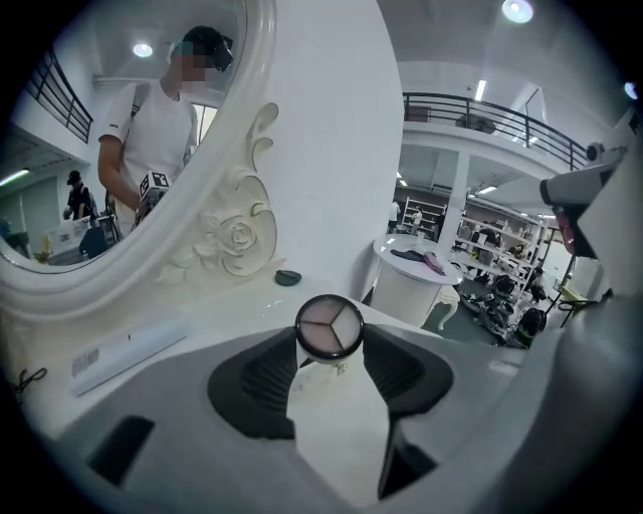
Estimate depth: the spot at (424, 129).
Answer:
200.5 centimetres or so.
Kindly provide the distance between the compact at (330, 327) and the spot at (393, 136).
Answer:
Looks like 134.7 centimetres.
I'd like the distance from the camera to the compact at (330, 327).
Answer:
Roughly 9.0 centimetres.
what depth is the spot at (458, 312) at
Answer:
Somewhere near 143.1 centimetres.
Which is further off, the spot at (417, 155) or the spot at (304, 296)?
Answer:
My answer is the spot at (417, 155).
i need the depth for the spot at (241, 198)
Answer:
Close to 21.5 centimetres.
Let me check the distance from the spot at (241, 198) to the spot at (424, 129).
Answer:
Roughly 345.0 centimetres.
